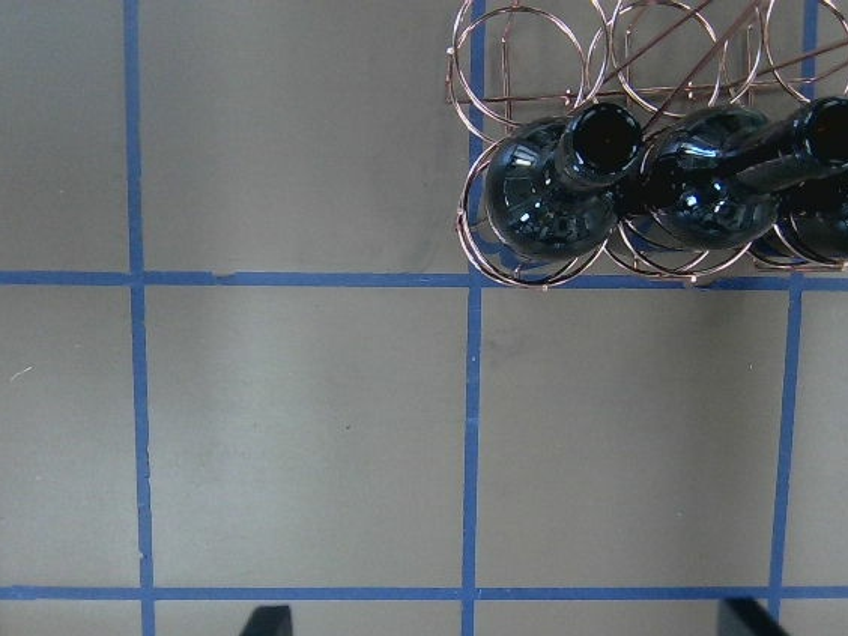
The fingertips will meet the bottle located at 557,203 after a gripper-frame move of 3.6 centimetres right, 11.5 centimetres up and 16.5 centimetres forward.
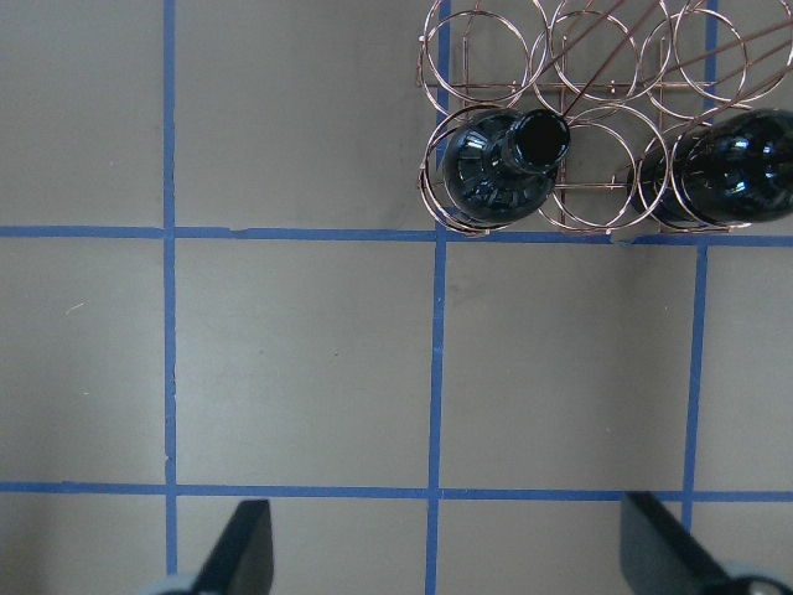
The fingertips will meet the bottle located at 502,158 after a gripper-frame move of 4.0 centimetres right, 11.7 centimetres up and 14.5 centimetres forward.
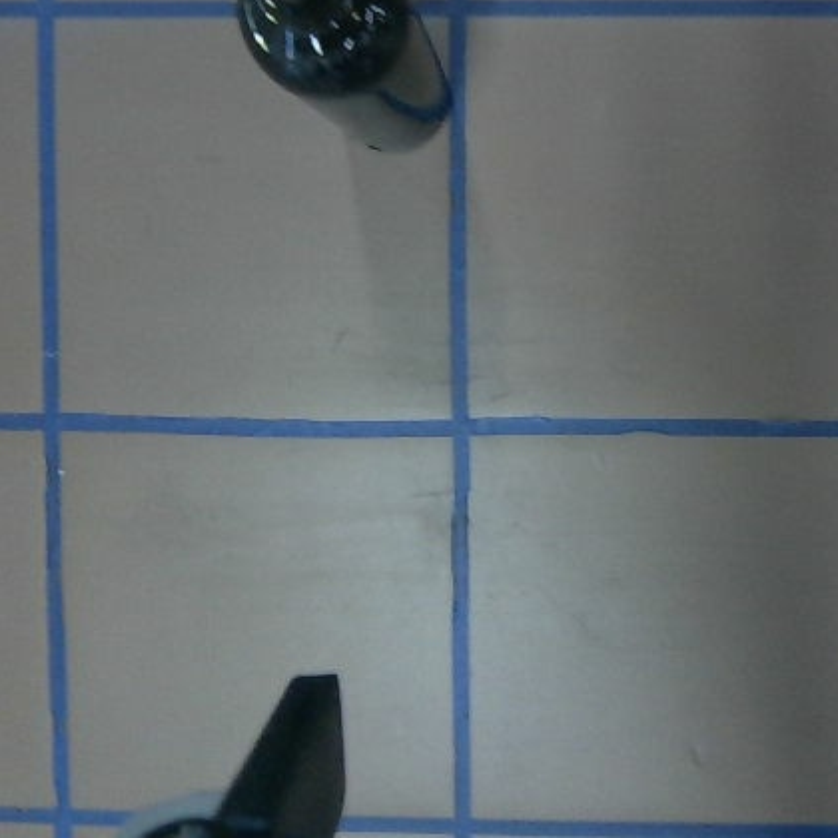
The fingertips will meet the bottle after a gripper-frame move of 9.0 centimetres left, 15.9 centimetres up and 19.2 centimetres forward.
